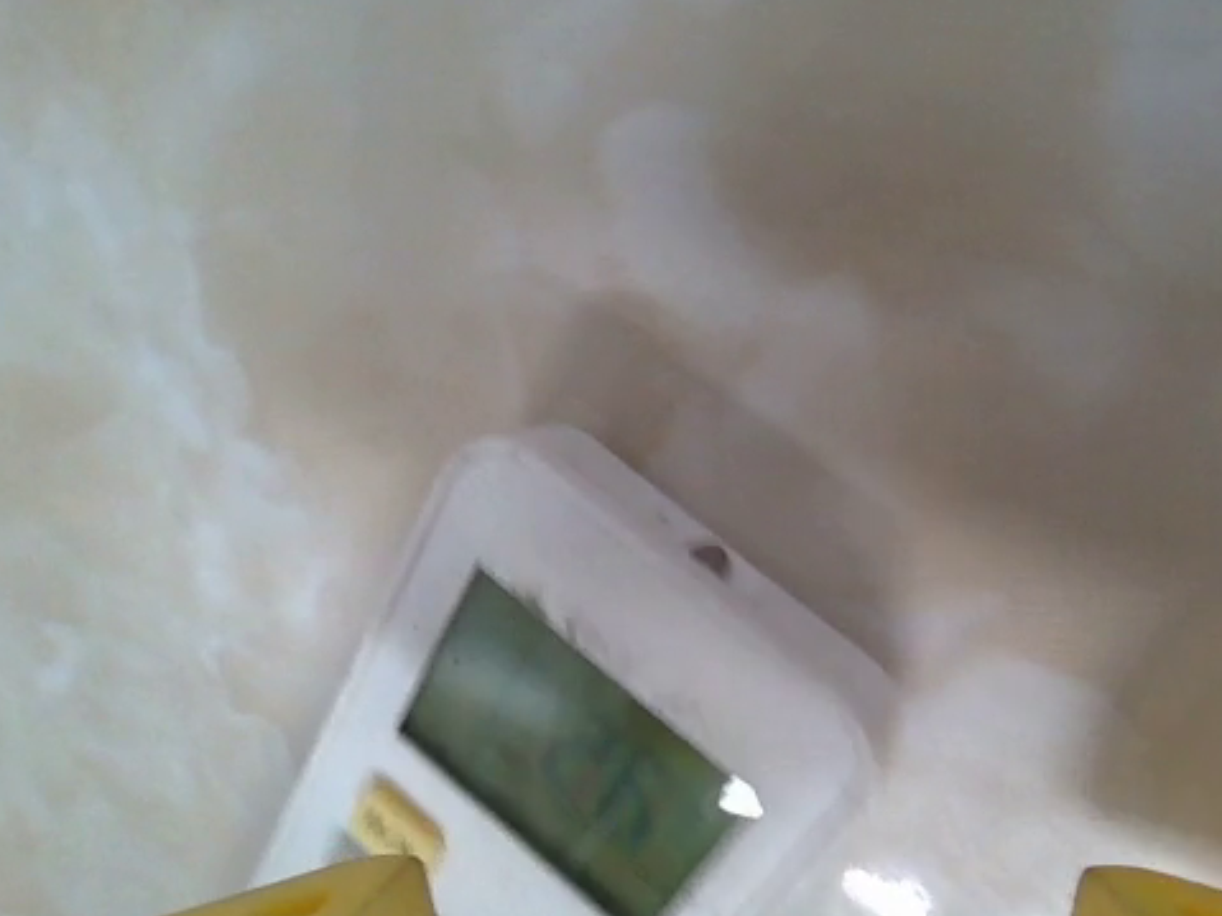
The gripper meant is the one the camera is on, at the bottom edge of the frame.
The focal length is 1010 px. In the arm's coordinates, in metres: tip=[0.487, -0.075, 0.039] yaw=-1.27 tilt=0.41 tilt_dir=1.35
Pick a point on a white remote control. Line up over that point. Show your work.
White remote control: at (595, 766)
Spot straight below the gripper: (776, 872)
Error right in the picture ≈ -0.021 m
Error up in the picture ≈ 0.007 m
Picture right, in the arm's axes = (cos(yaw), sin(yaw)) = (cos(-1.27), sin(-1.27)) = (0.296, -0.955)
Picture up, in the arm's axes = (-sin(yaw), cos(yaw)) = (0.955, 0.296)
Move = error right * picture right + error up * picture up = -0.021 * (0.296, -0.955) + 0.007 * (0.955, 0.296) = (0.000, 0.022) m
Target = tip + move = (0.487, -0.075) + (0.000, 0.022) = (0.487, -0.053) m
Distance to move = sqrt(0.000^2 + 0.022^2) = 0.022 m
Lined up before the move (within 0.02 m)? 0.022 >= 0.02, so no
